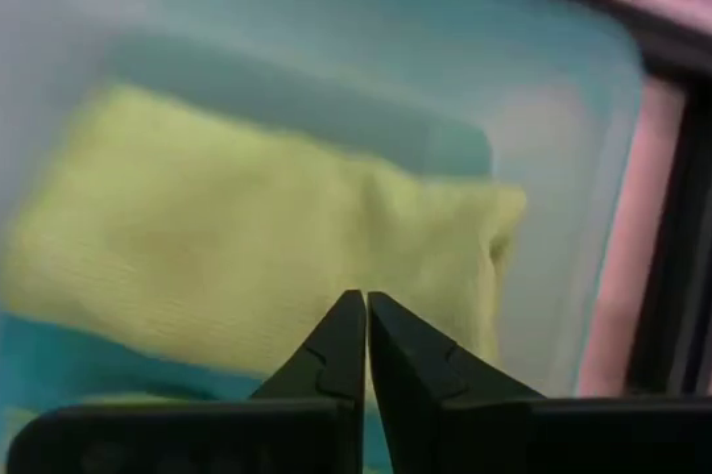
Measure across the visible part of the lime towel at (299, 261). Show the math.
Actual size ≈ 13.9 cm
Edge pixels: (33, 192), (496, 312)
Size in pixels = √((496 - 33)² + (312 - 192)²) = 478 px
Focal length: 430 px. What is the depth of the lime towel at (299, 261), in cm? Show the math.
Distance from the camera = focal length × actual size / size in pixels = 430 × 13.9 / 478 = 12.5 cm
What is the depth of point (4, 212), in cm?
16.3
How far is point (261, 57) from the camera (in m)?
0.176
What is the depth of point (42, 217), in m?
0.119
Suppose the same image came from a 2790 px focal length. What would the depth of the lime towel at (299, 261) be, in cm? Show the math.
Distance from the camera = focal length × actual size / size in pixels = 2790 × 13.9 / 478 = 81.1 cm
